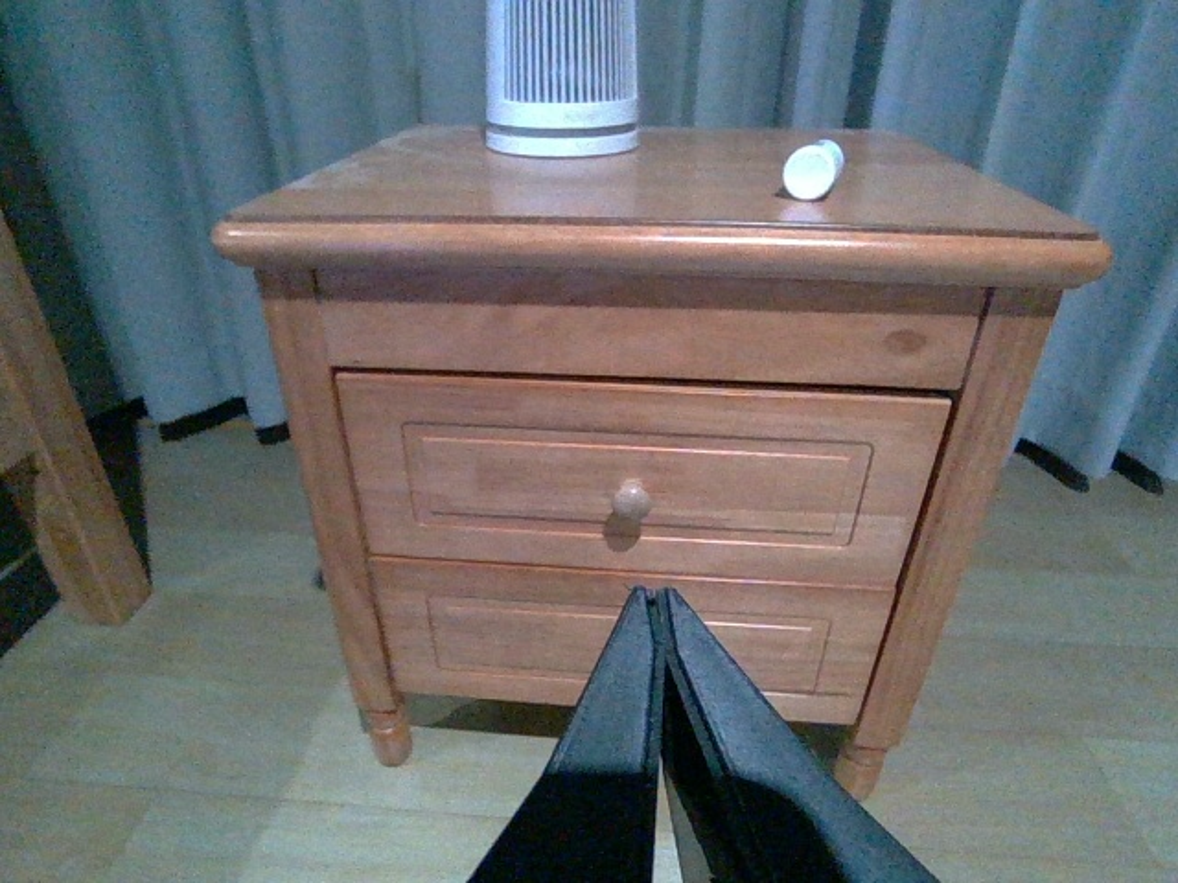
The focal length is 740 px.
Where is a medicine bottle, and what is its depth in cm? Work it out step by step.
Location: (810, 166)
Opposite edges: (790, 154), (834, 184)
Apparent size = √((834 - 790)² + (184 - 154)²) = 53 px
Physical size ≈ 3.2 cm
Distance from the camera = focal length · physical size / apparent size = 740 · 3.2 / 53 = 44.7 cm
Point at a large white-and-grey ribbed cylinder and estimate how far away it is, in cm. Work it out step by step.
Location: (562, 76)
Opposite edges: (486, 79), (637, 79)
Apparent size = 637 - 486 = 151 px
Physical size ≈ 12.2 cm
Distance from the camera = focal length · physical size / apparent size = 740 · 12.2 / 151 = 59.8 cm
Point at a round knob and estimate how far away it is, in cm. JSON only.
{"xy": [630, 499], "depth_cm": 48.5}
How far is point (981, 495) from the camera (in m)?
0.468
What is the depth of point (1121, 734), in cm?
72.3
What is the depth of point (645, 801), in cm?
6.3
